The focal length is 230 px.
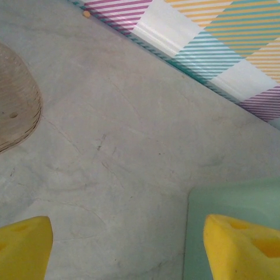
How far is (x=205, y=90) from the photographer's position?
0.439 metres

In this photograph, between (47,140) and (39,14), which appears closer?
(47,140)

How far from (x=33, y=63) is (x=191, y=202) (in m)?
0.308

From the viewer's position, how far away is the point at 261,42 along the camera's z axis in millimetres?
349

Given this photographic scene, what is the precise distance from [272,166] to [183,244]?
26.5 cm

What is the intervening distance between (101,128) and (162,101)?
120 mm

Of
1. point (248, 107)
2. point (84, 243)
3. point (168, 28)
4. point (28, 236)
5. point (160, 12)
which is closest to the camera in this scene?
point (28, 236)

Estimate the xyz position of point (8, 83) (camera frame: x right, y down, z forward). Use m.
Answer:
(-0.167, -0.072, 0.280)

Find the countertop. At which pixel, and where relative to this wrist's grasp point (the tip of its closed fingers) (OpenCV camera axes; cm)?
(135, 146), offset (-0.3, -2.5, 25.4)

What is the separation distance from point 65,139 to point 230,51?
0.969ft

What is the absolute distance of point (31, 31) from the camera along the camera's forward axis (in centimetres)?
31.1

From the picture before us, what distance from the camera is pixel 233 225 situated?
0.082 meters

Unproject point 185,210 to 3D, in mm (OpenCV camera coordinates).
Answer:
(71, 111, 364)

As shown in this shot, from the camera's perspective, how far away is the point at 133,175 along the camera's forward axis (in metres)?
0.336

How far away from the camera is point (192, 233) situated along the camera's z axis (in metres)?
0.342

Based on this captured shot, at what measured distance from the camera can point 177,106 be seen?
1.311 ft

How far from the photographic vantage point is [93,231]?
29.4 centimetres
